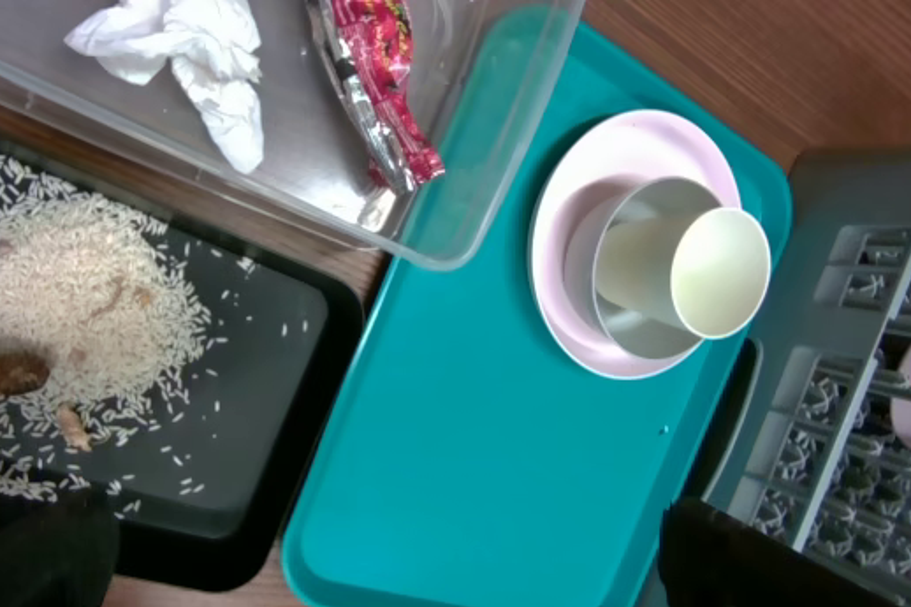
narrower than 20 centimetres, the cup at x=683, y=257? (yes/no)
Yes.

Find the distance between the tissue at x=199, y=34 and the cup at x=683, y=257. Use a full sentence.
The straight-line distance between the tissue at x=199, y=34 and the cup at x=683, y=257 is 0.271 metres.

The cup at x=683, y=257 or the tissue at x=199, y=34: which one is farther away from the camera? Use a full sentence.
Checking the cup at x=683, y=257 against the tissue at x=199, y=34, the farther from the camera turns out to be the cup.

